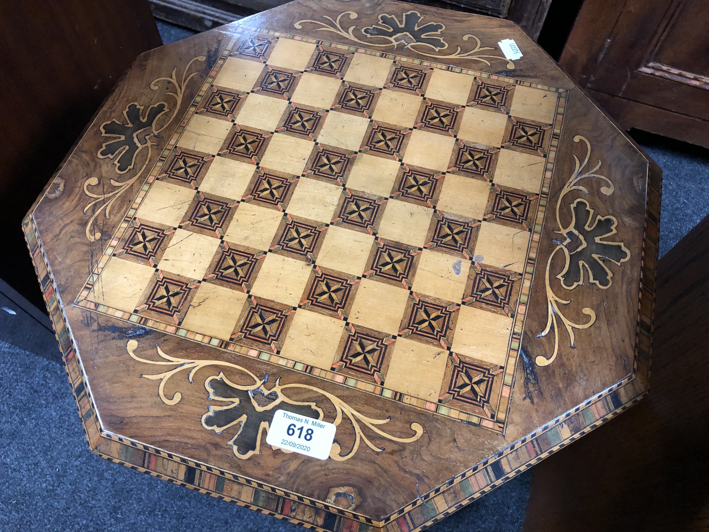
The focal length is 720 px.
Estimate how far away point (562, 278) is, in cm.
57.7
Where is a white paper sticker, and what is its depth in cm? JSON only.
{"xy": [301, 434], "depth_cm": 52.3}
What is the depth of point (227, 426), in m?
0.53
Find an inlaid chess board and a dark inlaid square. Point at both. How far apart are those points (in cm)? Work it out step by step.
Inlaid chess board: pixel (346, 220), depth ≈ 61.2 cm
Dark inlaid square: pixel (363, 354), depth ≈ 55.2 cm
Gap across the image ≈ 10.8 cm
Depth gap = 61.2 − 55.2 = 6.0 cm
Distance = √(gap across the image² + depth gap²) = √(10.8² + 6.0²) = 12.4 cm
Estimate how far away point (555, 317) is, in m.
0.56
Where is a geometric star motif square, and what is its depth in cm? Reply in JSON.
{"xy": [470, 382], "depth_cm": 53.9}
